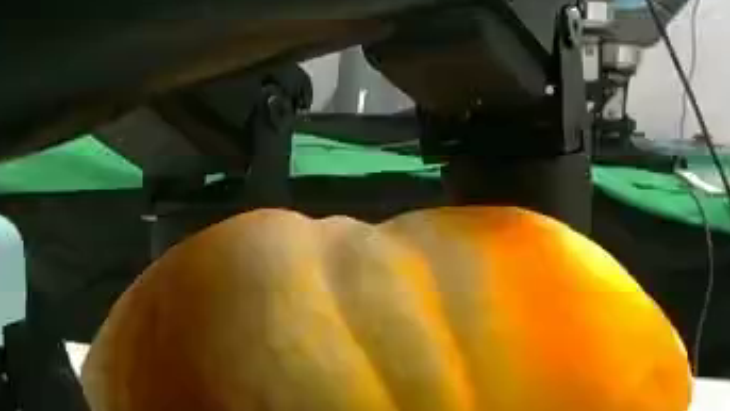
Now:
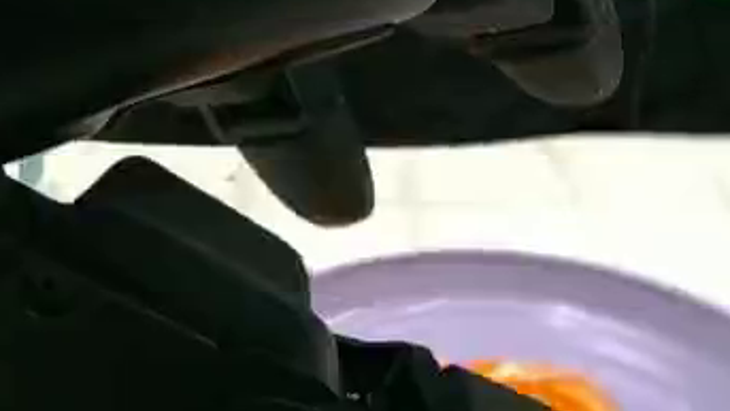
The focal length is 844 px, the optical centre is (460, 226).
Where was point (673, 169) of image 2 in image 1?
out of view
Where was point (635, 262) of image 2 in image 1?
out of view
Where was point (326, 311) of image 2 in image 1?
out of view
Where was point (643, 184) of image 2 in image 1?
out of view
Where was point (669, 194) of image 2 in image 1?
out of view
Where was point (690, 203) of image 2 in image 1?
out of view
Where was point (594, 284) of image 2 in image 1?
out of view
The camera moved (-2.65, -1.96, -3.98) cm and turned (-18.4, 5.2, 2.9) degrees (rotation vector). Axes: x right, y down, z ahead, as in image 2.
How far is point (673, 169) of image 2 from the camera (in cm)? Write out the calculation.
Same point in image 1: out of view, so can't triangulate
Depth ≈ 50.6 cm
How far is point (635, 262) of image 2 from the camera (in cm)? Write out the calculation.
Same point in image 1: out of view, so can't triangulate
Depth ≈ 38.7 cm
